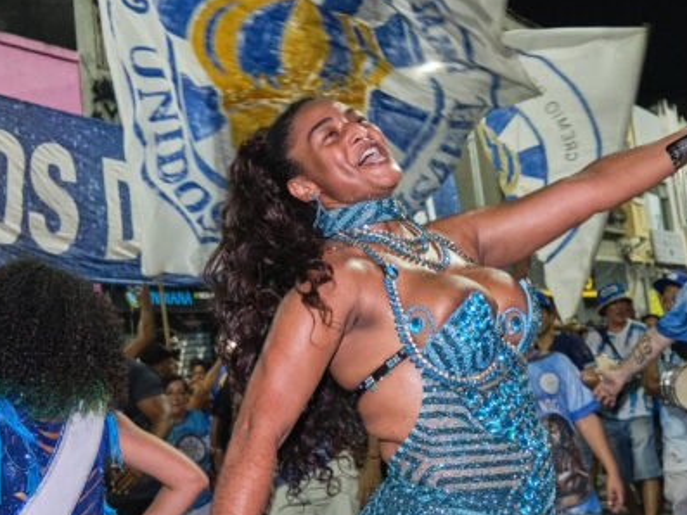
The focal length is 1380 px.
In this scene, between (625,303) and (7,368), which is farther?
(625,303)

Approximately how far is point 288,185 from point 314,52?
182 inches

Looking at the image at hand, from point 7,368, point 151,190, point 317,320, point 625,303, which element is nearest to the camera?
point 317,320

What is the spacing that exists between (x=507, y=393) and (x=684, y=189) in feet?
211

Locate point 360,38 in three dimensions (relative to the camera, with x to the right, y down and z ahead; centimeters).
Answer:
(10, -124, 775)

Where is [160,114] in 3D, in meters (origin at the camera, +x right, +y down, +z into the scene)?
(-0.91, -0.72, 6.90)

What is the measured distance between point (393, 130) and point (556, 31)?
4.01 metres

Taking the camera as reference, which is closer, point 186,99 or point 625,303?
point 186,99

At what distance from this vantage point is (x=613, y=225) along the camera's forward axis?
48.1 metres

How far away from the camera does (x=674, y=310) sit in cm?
725

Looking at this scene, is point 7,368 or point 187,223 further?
point 187,223

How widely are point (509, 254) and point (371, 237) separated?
0.49m

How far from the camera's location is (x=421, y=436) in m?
2.76

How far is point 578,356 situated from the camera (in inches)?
471

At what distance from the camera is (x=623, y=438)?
12.8 meters

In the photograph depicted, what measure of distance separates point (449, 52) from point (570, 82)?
3850 mm

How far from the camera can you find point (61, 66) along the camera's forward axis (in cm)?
2306

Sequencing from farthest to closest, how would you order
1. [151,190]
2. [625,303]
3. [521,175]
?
1. [625,303]
2. [521,175]
3. [151,190]

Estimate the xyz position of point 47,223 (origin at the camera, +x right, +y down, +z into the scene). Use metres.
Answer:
(-2.20, -0.26, 10.39)

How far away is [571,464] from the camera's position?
743 cm

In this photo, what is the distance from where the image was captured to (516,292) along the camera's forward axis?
2968 mm

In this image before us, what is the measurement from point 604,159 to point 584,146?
28.3 feet

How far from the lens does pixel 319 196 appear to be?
3.00m
